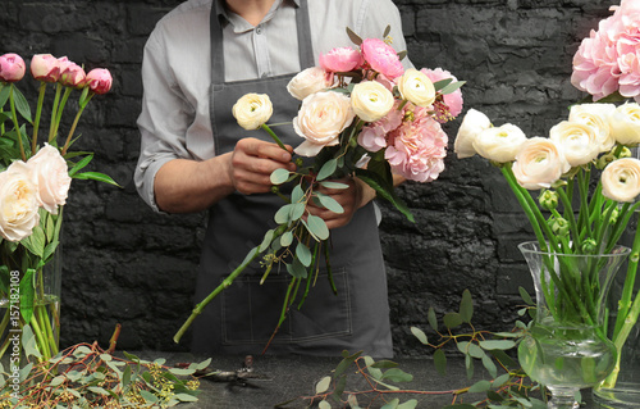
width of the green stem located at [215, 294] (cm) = 1.0
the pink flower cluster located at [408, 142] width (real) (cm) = 12.5
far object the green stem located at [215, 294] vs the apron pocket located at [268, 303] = apron pocket
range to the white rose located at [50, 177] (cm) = 172.0
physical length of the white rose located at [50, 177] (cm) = 10.2
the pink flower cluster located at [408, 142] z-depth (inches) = 72.7
